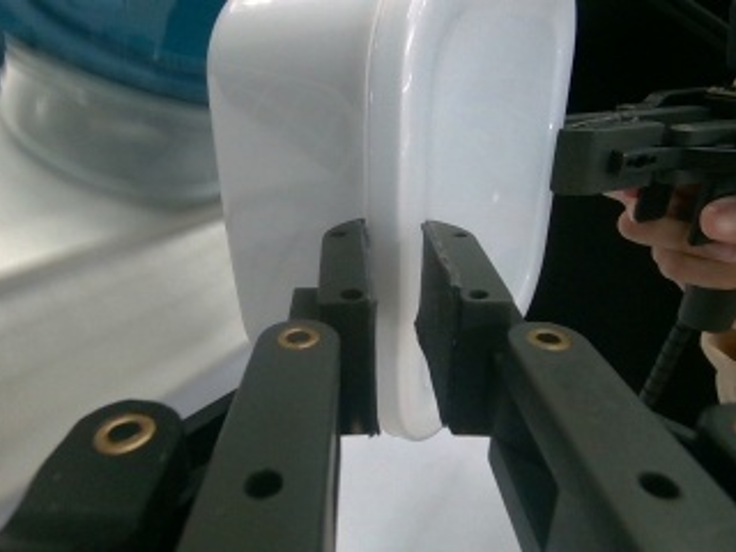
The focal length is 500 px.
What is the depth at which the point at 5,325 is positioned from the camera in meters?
0.351

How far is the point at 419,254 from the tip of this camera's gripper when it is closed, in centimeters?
2.1

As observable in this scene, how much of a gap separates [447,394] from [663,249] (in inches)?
8.10

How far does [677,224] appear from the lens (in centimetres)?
22.8

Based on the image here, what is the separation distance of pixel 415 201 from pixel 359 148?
0.019 meters

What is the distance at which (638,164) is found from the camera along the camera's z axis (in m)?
0.183

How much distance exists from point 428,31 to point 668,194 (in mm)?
160

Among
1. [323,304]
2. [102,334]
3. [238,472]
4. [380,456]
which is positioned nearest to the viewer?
[238,472]

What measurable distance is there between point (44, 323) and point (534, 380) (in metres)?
0.398

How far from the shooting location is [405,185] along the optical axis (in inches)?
4.68

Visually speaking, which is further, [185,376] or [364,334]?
[185,376]

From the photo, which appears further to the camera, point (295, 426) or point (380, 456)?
point (380, 456)

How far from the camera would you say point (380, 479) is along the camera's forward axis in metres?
0.420

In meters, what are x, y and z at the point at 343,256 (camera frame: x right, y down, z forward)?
(-0.005, -0.004, 0.098)

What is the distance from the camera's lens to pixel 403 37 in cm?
10.9

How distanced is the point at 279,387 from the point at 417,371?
0.078 meters

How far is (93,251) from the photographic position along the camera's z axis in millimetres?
427

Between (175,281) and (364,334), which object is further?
(175,281)

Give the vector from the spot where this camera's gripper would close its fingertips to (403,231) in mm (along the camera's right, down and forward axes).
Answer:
(5, -6, 13)

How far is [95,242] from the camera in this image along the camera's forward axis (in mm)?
434

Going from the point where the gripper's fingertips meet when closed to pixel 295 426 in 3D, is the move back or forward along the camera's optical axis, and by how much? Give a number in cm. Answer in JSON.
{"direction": "back", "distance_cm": 5.0}

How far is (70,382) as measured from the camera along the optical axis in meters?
0.344

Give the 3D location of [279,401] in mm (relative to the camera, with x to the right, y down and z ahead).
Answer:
(-11, 16, 62)

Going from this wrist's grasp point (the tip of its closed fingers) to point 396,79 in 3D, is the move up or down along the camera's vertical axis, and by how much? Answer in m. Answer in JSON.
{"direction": "up", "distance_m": 0.040}

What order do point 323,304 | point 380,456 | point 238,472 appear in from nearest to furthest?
point 238,472 → point 323,304 → point 380,456

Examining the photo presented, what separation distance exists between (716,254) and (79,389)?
38.6cm

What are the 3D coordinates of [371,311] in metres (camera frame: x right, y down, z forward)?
(0.001, 0.006, 0.083)
